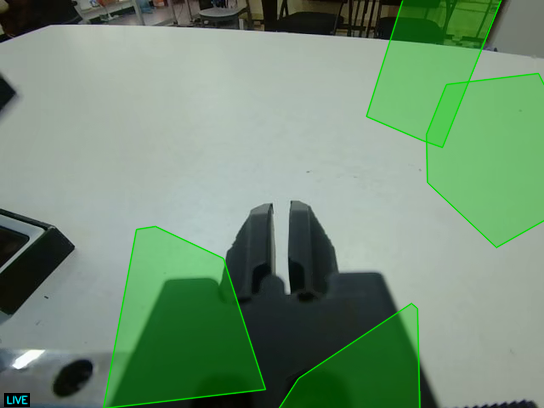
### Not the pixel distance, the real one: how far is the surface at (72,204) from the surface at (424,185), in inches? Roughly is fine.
About 10 inches

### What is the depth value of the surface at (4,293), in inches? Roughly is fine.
About 5 inches

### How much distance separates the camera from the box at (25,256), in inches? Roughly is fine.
About 5 inches

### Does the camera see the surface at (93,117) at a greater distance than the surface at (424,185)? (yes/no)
Yes

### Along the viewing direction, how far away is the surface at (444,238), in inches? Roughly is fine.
About 6 inches

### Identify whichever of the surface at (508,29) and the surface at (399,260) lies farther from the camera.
The surface at (508,29)

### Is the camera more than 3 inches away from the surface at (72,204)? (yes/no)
Yes

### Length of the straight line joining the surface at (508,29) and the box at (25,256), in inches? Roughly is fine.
About 102 inches

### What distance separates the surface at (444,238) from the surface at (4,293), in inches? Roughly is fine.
About 10 inches

